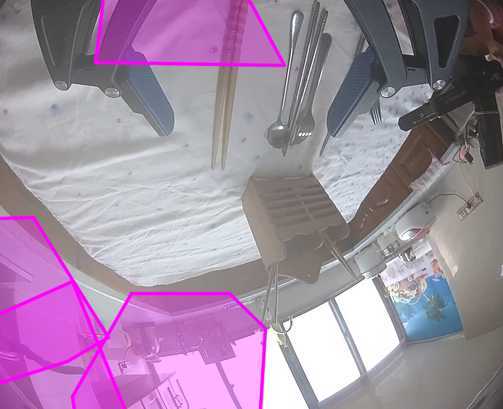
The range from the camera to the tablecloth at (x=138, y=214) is 11.8 in.
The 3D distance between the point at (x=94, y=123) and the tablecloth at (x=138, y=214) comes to 7.0 in.
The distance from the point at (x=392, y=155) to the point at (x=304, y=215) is 15.1 in.
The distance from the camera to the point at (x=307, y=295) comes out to 72.8 in.
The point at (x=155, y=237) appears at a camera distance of 14.7 in.
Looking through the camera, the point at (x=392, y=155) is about 18.7 in away.
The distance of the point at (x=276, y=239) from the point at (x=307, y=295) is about 73.0 in.
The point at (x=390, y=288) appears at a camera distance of 74.6 in.
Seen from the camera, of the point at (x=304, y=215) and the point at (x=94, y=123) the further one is the point at (x=304, y=215).
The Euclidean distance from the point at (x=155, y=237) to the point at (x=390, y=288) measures 100.7 in.
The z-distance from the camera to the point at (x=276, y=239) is 11.2 in.
